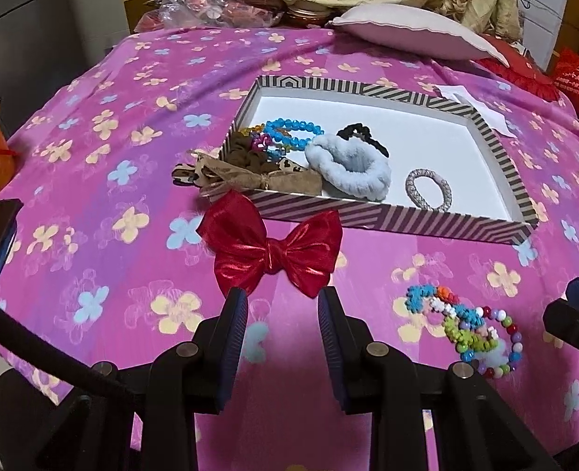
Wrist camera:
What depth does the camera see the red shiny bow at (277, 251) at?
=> 21.7 cm.
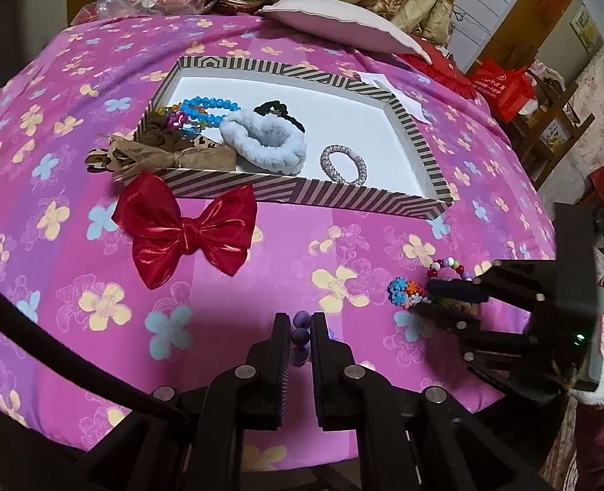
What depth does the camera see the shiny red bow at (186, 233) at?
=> 17.7 cm.
